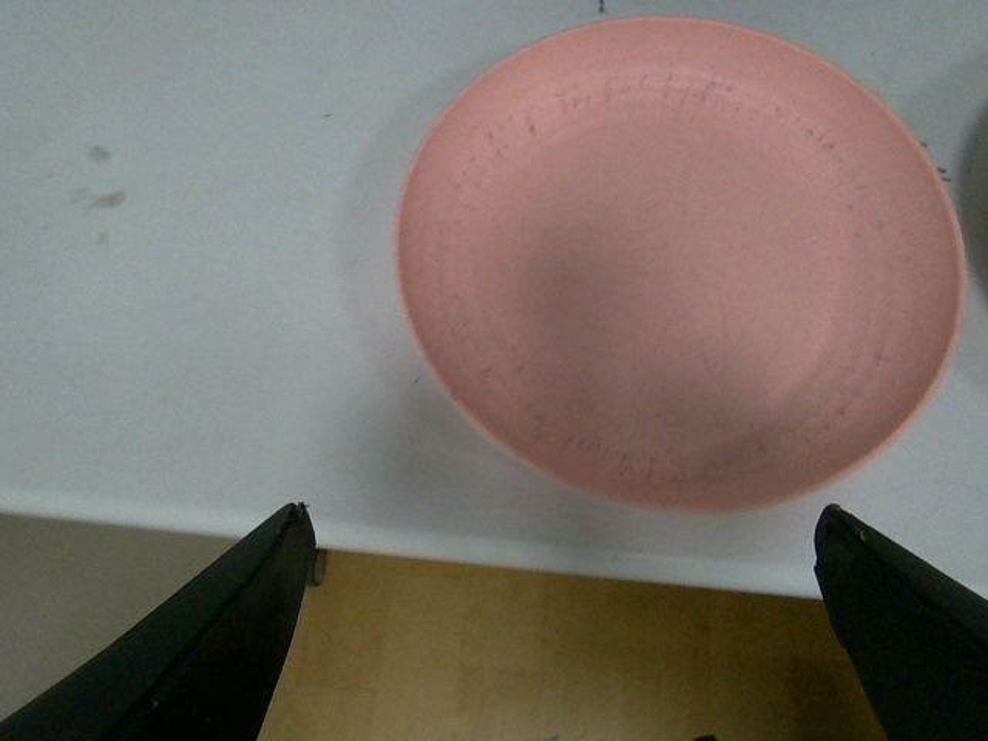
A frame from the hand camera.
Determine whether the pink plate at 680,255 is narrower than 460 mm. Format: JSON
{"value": true}
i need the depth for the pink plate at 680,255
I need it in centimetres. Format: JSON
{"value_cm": 27.3}
